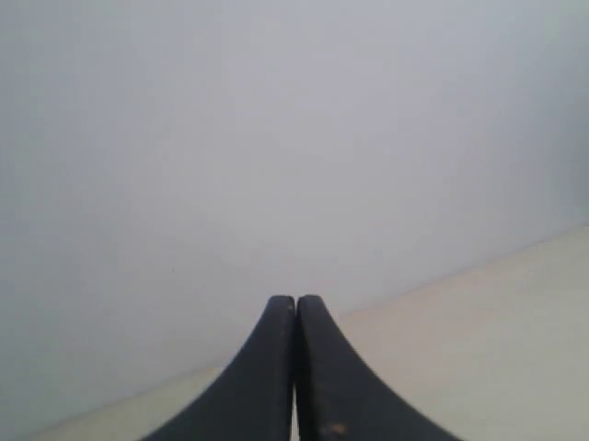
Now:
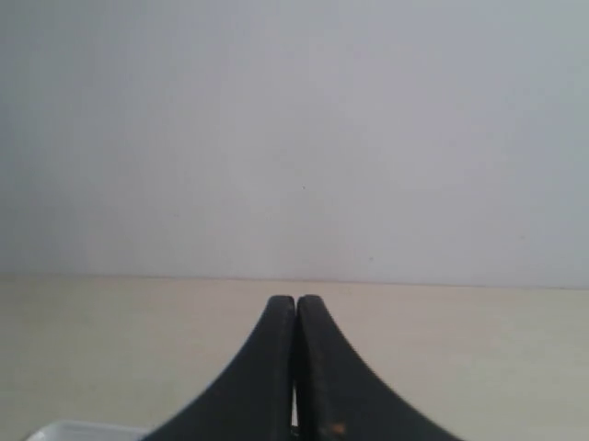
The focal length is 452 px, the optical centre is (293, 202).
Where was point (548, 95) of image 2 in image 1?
[343, 125]
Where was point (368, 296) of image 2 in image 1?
hidden
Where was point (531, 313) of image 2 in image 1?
[404, 313]
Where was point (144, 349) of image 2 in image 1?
out of view
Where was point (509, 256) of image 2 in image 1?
[371, 271]
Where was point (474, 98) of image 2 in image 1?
[288, 143]
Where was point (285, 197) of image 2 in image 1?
[154, 283]
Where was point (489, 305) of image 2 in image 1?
[369, 320]
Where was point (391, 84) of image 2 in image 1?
[216, 149]
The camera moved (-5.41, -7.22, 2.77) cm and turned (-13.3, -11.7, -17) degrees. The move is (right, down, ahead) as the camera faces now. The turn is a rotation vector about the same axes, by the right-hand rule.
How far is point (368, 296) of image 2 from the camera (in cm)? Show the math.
Same point in image 1: hidden, so can't triangulate
Depth ≈ 64.9 cm
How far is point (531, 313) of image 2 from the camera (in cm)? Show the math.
Same point in image 1: (404, 313)
Lens distortion: small
Corrected for the turn = (404, 313) rotated by (13.3, 11.7, 17) degrees = (477, 253)
Parallax in y = 253 - 313 = -60 px
Pixels from centre = 253 - 202 = 51 px
Depth = (focal length · move down - pixels from centre · move ahead) / parallax = (452 · (-7.22) - 51 · 2.77) / (-60) = (-3263.44 - 141.27) / (-60) = -3404.71 / (-60) = 56.7 cm
